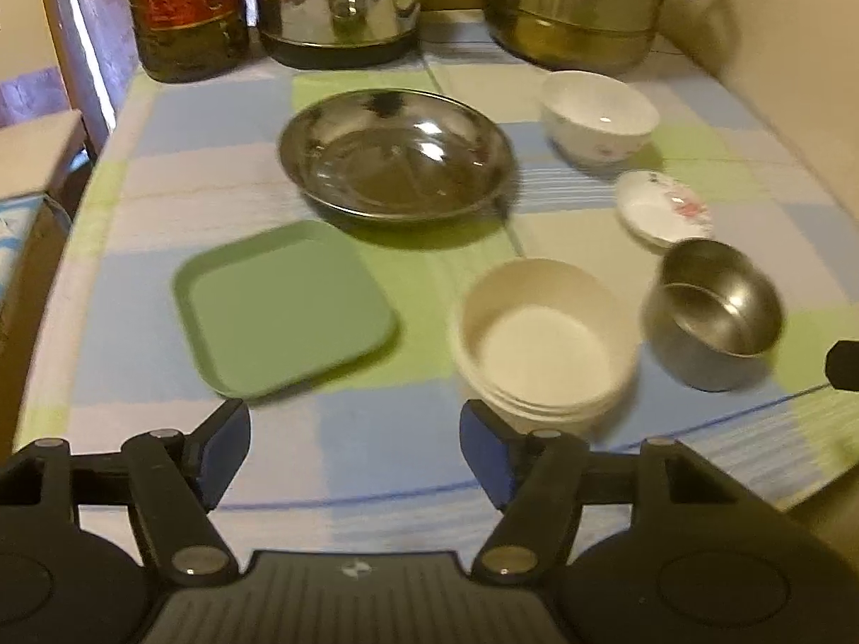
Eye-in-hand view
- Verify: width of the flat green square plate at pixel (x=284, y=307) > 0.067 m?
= yes
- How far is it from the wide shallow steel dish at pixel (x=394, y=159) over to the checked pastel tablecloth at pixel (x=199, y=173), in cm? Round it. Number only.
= 19
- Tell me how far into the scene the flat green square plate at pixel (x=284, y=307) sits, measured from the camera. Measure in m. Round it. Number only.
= 0.38
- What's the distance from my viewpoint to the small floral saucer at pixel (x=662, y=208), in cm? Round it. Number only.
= 44
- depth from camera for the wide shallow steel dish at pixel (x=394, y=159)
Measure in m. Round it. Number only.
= 0.49
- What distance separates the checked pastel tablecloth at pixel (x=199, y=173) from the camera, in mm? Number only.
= 497
